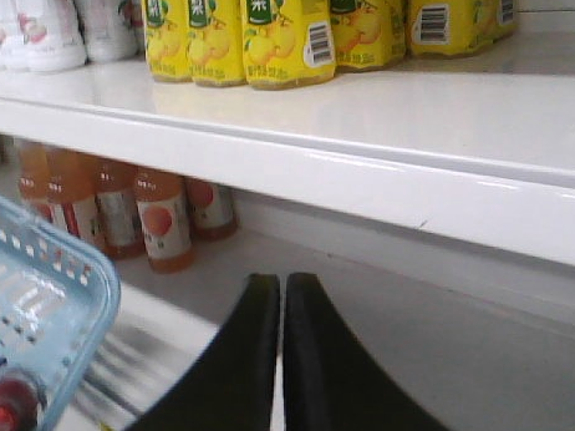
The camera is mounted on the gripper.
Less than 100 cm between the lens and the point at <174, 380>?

Yes

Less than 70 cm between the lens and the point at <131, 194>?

No

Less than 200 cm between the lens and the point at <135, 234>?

Yes

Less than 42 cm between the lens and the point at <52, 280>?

No

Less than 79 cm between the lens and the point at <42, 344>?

Yes

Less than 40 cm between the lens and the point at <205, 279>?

No

